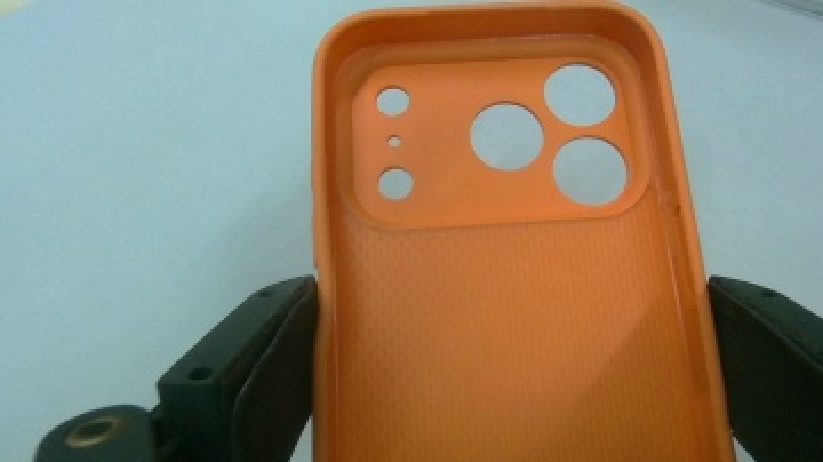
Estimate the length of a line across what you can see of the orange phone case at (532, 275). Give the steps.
Physical span ≈ 6.7 cm
Opposite edges: (321, 275), (702, 275)
Apparent span = 702 - 321 = 381 px
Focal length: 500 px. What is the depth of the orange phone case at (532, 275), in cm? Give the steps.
Depth = focal length * physical span / apparent span = 500 * 6.7 / 381 = 8.8 cm
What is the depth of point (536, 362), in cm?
9.0
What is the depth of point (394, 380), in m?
0.089
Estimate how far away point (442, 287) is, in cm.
9.4
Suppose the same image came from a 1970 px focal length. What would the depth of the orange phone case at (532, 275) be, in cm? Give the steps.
Depth = focal length * physical span / apparent span = 1970 * 6.7 / 381 = 34.6 cm
